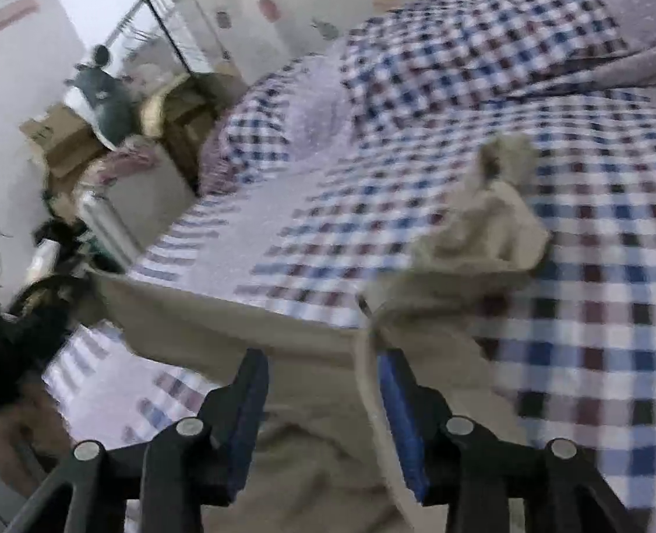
Q: is the checked pillows @ [505, 37] further away than 100 centimeters from cam
(yes/no)
A: no
Q: Can you see whether the spot at pixel [540, 21] or the beige garment @ [331, 445] is farther from the camera?
A: the spot at pixel [540, 21]
Q: In terms of distance from the camera, does the spot at pixel [452, 242] exceed the spot at pixel [97, 451]? (yes/no)
A: yes
Q: In this image, is the spot at pixel [519, 329] over 20 centimeters away from the camera? (yes/no)
A: yes
Q: Of the spot at pixel [244, 230] and the spot at pixel [279, 13], which one is farther from the camera?
A: the spot at pixel [279, 13]
